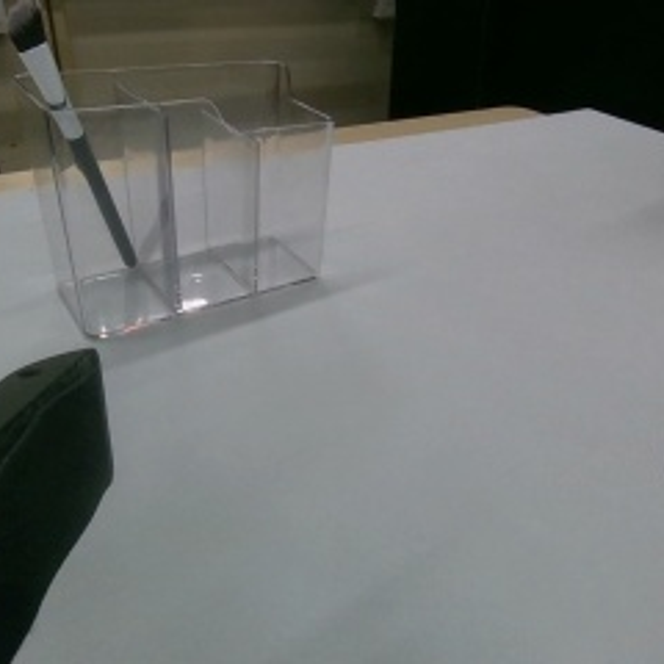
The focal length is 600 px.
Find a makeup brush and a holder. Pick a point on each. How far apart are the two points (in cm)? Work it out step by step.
Makeup brush: pixel (26, 31), depth ~ 18.5 cm
Holder: pixel (206, 139), depth ~ 24.7 cm
Offset in the image plane ~ 4.6 cm
Depth offset = 24.7 - 18.5 = 6.2 cm
Straight-line distance = sqrt(offset in the image plane**2 + depth offset**2) = sqrt(4.6**2 + 6.2**2) = 7.7 cm
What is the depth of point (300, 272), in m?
0.32
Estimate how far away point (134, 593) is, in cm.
17.4
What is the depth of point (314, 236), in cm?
31.1
